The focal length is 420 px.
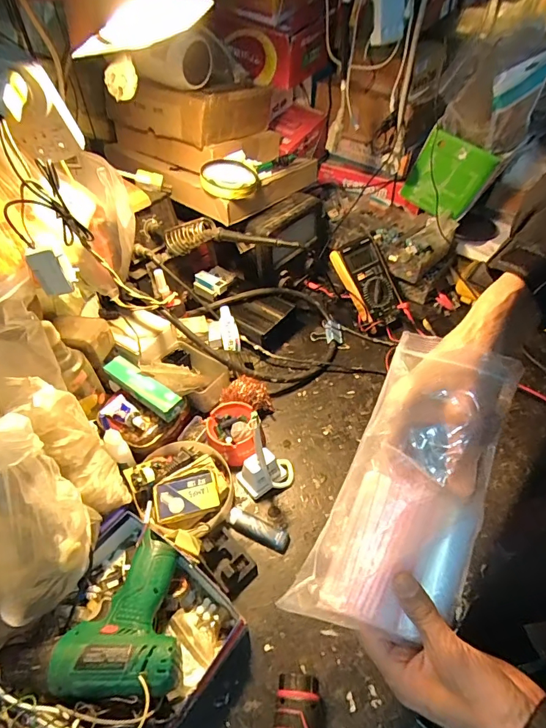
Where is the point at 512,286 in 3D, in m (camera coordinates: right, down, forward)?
(0.184, -0.059, 0.339)

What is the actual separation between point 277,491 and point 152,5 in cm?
54.8

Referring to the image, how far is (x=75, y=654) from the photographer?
1.261ft

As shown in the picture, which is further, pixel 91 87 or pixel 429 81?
pixel 429 81

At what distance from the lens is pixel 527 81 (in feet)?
2.163

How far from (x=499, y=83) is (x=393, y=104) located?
157mm

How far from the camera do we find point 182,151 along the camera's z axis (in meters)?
0.749

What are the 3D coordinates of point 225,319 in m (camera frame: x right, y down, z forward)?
(-0.085, -0.078, 0.731)

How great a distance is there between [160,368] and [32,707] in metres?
0.396

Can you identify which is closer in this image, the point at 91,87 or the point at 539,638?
the point at 539,638

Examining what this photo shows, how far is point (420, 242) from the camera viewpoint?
825 millimetres

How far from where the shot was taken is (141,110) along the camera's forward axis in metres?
0.730

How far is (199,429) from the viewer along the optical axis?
25.57 inches

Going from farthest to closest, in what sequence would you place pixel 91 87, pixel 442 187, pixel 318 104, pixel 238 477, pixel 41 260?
pixel 318 104 > pixel 442 187 > pixel 91 87 > pixel 238 477 > pixel 41 260

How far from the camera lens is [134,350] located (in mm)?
676

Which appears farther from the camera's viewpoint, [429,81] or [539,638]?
[429,81]

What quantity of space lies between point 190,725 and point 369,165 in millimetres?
1017

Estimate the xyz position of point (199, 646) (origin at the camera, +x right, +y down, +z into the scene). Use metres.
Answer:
(-0.081, 0.304, 0.441)

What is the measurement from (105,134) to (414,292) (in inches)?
27.38

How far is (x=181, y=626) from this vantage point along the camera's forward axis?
46.0 centimetres

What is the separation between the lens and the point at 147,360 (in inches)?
26.41

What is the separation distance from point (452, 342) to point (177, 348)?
18.86 inches

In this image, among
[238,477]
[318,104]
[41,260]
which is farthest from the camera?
[318,104]
